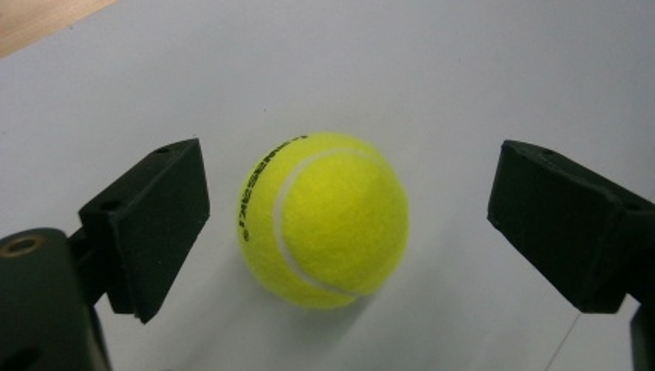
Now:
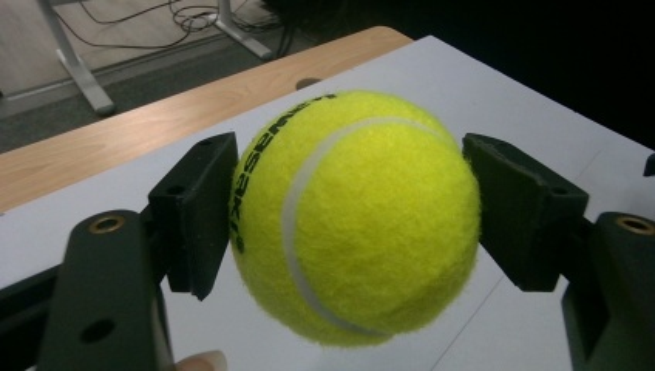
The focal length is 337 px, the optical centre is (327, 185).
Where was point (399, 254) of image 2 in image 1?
moved
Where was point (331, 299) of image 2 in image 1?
moved
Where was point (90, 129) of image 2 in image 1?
out of view
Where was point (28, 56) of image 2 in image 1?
out of view
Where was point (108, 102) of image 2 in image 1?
out of view
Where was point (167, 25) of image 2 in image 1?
out of view
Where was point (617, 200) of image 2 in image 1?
out of view
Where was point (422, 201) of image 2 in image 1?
moved
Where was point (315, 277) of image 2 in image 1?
moved
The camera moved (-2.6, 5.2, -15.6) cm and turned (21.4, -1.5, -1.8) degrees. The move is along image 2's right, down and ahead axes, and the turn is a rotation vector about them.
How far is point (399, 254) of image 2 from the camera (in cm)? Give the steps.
Same point in image 1: it moved, so can't triangulate
Depth ≈ 6.1 cm
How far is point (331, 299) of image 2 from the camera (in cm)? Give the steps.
Same point in image 1: it moved, so can't triangulate
Depth ≈ 6.3 cm
